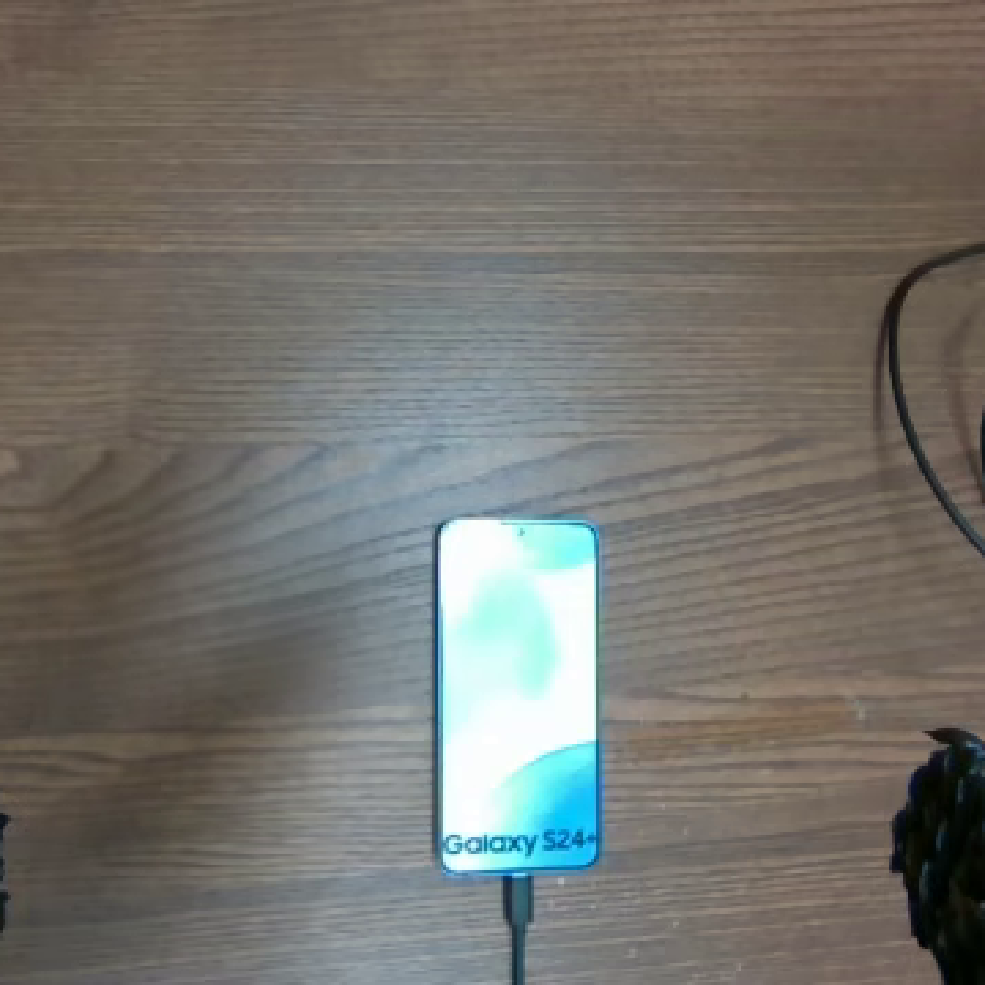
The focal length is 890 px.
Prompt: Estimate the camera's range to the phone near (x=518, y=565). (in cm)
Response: Roughly 40.7 cm from the viewpoint.

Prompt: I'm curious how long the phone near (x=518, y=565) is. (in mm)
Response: Roughly 157 mm at its longest.

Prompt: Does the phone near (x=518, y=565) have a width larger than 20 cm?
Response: nope

